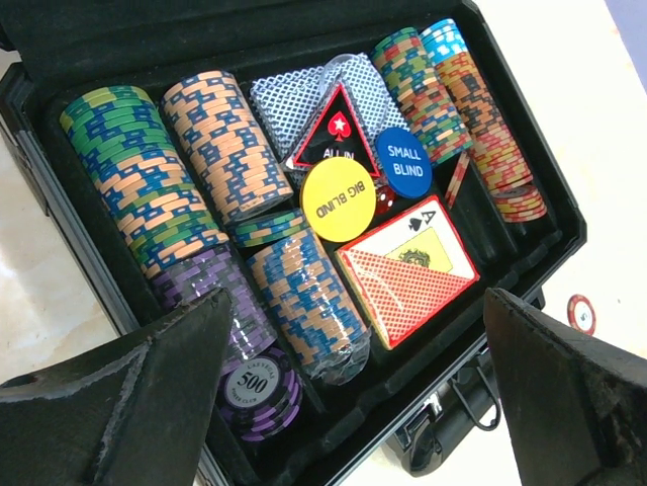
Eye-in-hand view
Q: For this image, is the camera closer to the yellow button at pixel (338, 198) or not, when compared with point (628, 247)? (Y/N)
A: Y.
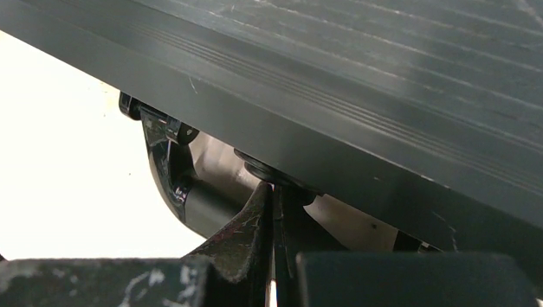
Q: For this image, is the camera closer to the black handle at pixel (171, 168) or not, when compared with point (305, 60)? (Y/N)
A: N.
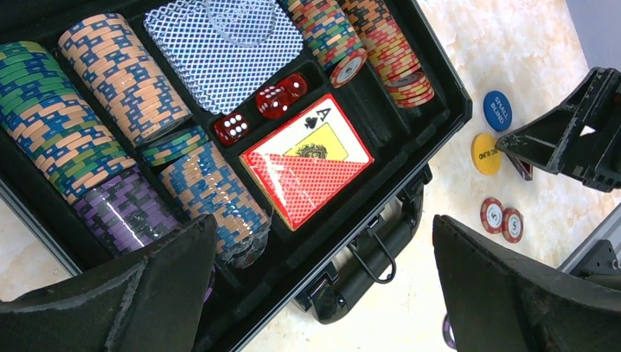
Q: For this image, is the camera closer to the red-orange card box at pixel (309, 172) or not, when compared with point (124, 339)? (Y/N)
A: N.
